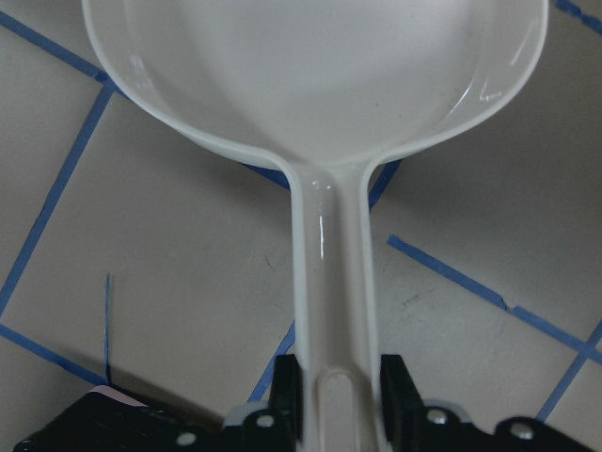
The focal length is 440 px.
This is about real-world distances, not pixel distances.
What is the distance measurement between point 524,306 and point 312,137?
0.28 metres

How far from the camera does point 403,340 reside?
0.39 m

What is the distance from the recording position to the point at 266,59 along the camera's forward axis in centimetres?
21.9

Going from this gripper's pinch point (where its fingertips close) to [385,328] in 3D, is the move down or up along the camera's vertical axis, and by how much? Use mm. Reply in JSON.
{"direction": "down", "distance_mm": 32}

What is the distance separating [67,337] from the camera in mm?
387

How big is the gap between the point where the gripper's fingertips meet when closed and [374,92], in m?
0.14

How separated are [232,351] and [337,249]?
26.7 centimetres

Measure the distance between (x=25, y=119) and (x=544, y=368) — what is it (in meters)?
0.50

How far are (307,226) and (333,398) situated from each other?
0.193 ft

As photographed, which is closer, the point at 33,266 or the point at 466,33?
the point at 466,33

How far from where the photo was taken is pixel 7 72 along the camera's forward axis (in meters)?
0.36

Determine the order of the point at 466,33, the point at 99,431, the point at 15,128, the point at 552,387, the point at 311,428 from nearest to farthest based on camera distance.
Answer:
1. the point at 311,428
2. the point at 466,33
3. the point at 99,431
4. the point at 15,128
5. the point at 552,387

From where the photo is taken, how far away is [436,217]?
37.7 cm

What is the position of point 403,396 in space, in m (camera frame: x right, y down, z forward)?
(0.029, 0.049, 0.127)

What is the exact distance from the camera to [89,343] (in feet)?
1.27

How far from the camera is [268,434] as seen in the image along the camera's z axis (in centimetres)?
10.7

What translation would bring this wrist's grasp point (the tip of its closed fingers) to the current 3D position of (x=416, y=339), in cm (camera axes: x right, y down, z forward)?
(8.8, 4.2, 22.8)

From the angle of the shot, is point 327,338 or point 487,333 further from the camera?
point 487,333

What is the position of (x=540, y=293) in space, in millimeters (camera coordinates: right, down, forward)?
(209, 58, 385)

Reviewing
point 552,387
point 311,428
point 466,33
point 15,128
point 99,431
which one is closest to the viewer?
point 311,428

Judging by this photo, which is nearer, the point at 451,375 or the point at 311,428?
the point at 311,428

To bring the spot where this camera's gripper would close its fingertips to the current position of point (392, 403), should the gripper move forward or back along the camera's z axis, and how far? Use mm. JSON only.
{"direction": "back", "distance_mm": 31}

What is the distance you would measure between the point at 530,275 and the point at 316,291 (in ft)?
0.99

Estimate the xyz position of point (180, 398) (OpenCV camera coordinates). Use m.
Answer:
(-0.111, 0.154, 0.394)

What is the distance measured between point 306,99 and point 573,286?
0.31 meters

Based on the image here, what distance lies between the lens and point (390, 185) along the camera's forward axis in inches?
14.69

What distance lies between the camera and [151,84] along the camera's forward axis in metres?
0.21
